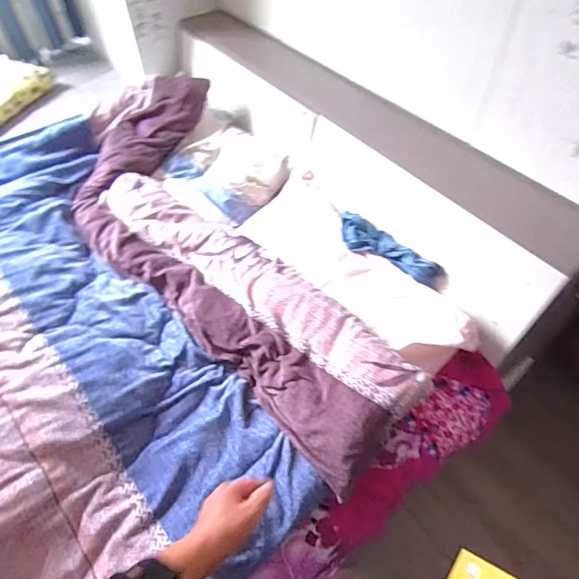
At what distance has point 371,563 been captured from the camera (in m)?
1.21

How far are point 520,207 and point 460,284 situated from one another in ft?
0.70

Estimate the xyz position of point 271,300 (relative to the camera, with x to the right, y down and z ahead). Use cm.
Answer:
(-4.1, 2.6, 100.4)

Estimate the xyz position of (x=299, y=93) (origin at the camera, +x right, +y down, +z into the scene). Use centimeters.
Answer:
(2.8, -54.6, 123.5)

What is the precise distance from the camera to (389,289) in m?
1.08

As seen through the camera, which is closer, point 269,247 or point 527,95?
point 527,95

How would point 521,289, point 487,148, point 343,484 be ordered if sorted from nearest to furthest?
point 343,484 → point 521,289 → point 487,148

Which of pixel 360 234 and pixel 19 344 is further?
pixel 360 234

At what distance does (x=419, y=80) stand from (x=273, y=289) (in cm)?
64.5

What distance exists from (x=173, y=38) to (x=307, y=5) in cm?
54.0

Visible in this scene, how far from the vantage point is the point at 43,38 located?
176.7cm

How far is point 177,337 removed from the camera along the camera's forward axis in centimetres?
107.6

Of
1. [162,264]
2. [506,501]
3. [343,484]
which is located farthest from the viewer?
[506,501]

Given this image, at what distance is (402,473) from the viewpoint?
0.94 metres

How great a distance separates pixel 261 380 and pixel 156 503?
12.29 inches

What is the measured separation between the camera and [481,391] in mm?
1032

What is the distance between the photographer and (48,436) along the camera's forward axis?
33.25 inches

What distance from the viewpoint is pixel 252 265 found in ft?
3.55

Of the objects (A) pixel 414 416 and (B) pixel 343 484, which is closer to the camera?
(B) pixel 343 484

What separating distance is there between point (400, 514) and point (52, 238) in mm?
1255

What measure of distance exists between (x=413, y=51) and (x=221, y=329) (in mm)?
823

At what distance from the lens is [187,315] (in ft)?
3.62

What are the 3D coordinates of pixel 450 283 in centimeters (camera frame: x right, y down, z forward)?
(38.0, -1.3, 104.5)
